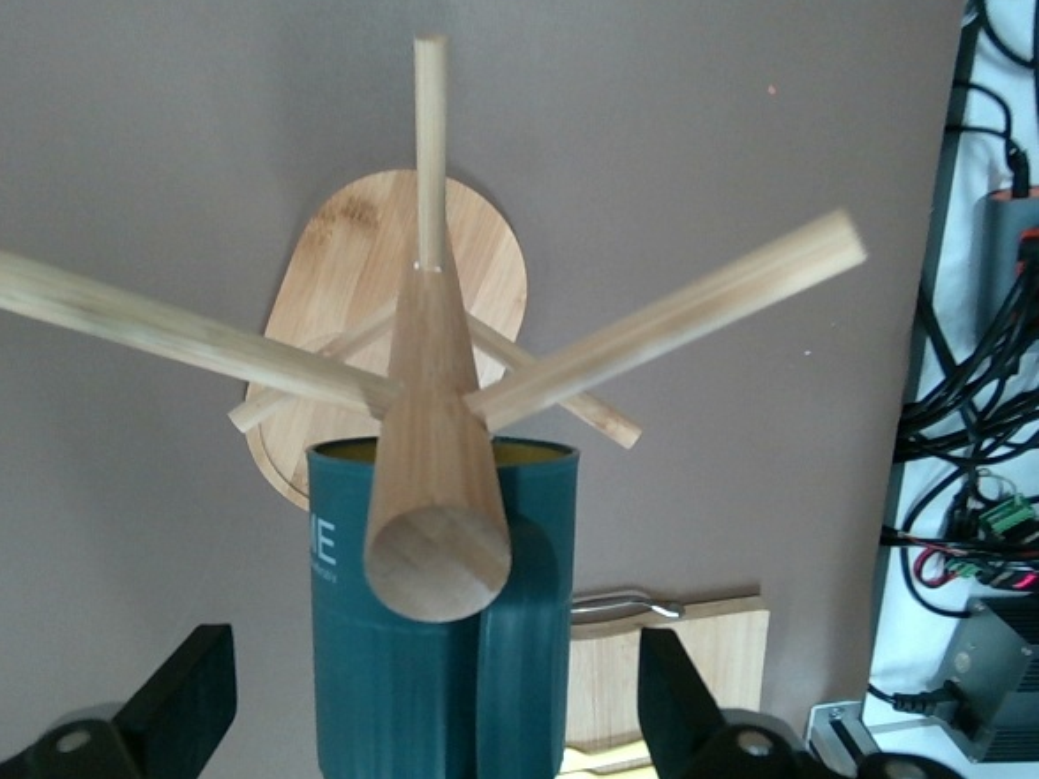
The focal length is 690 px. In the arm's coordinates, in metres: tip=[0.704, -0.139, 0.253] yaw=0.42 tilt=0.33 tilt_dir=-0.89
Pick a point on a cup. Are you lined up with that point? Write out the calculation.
Cup: at (440, 714)
Where the gripper would land: (436, 667)
Offset right in the image ~ 0.001 m
Offset up in the image ~ -0.007 m
Image right, in the arm's axes = (cos(yaw), sin(yaw)) = (cos(0.42), sin(0.42)) = (0.913, 0.408)
Image up, in the arm's axes = (-sin(yaw), cos(yaw)) = (-0.408, 0.913)
Move = offset right * image right + offset up * image up = 0.001 * (0.913, 0.408) + (-0.007) * (-0.408, 0.913) = (0.004, -0.006) m
New position = tip + move = (0.704, -0.139) + (0.004, -0.006) = (0.708, -0.145) m
Distance to move = sqrt(0.004**2 + (-0.006)**2) = 0.007 m
Lined up (within 0.02 m)? 0.007 < 0.02, so yes
